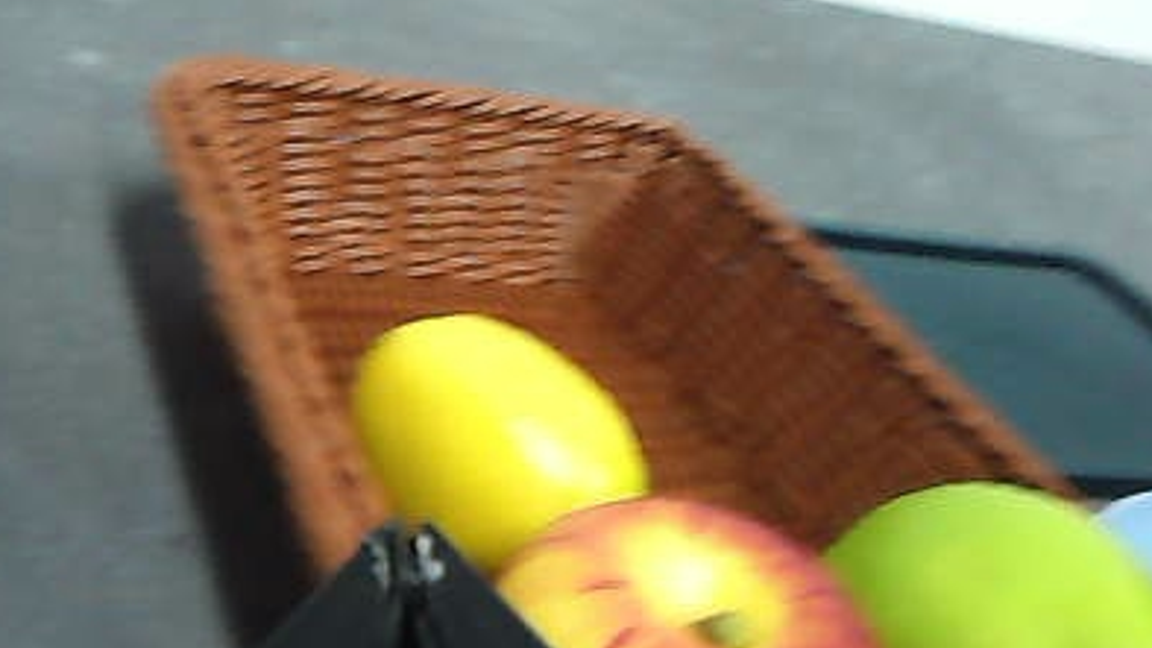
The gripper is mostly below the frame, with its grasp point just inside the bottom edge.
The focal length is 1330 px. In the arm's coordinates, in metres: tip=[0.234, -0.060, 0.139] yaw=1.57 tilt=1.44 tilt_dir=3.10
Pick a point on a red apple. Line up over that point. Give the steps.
Red apple: at (707, 646)
Where the gripper would land: below the picture
Error right in the picture ≈ 0.063 m
Error up in the picture ≈ 0.067 m
Picture right, in the arm's axes = (cos(yaw), sin(yaw)) = (cos(1.57), sin(1.57)) = (0.001, 1.000)
Picture up, in the arm's axes = (-sin(yaw), cos(yaw)) = (-1.000, 0.001)
Move = error right · picture right + error up · picture up = 0.063 · (0.001, 1.000) + 0.067 · (-1.000, 0.001) = (-0.067, 0.063) m
New position = tip + move = (0.234, -0.060) + (-0.067, 0.063) = (0.167, 0.003) m
Distance to move = √((-0.067)² + 0.063²) = 0.092 m
Already lined up (within 0.02 m)? 0.092 ≥ 0.02, so no
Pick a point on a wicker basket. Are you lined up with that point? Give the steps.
Wicker basket: at (619, 271)
Where the gripper would land: below the picture
Error right in the picture ≈ 0.102 m
Error up in the picture ≈ 0.307 m
Picture right, in the arm's axes = (cos(yaw), sin(yaw)) = (cos(1.57), sin(1.57)) = (0.001, 1.000)
Picture up, in the arm's axes = (-sin(yaw), cos(yaw)) = (-1.000, 0.001)
Move = error right · picture right + error up · picture up = 0.102 · (0.001, 1.000) + 0.307 · (-1.000, 0.001) = (-0.307, 0.102) m
New position = tip + move = (0.234, -0.060) + (-0.307, 0.102) = (-0.073, 0.042) m
Distance to move = √((-0.307)² + 0.102²) = 0.324 m
Lined up (within 0.02 m)? 0.324 ≥ 0.02, so no
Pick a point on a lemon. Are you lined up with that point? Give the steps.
Lemon: at (493, 435)
Where the gripper would land: below the picture
Error right in the picture ≈ 0.037 m
Error up in the picture ≈ 0.138 m
Picture right, in the arm's axes = (cos(yaw), sin(yaw)) = (cos(1.57), sin(1.57)) = (0.001, 1.000)
Picture up, in the arm's axes = (-sin(yaw), cos(yaw)) = (-1.000, 0.001)
Move = error right · picture right + error up · picture up = 0.037 · (0.001, 1.000) + 0.138 · (-1.000, 0.001) = (-0.138, 0.037) m
New position = tip + move = (0.234, -0.060) + (-0.138, 0.037) = (0.096, -0.023) m
Distance to move = √((-0.138)² + 0.037²) = 0.143 m
Lined up (within 0.02 m)? 0.143 ≥ 0.02, so no
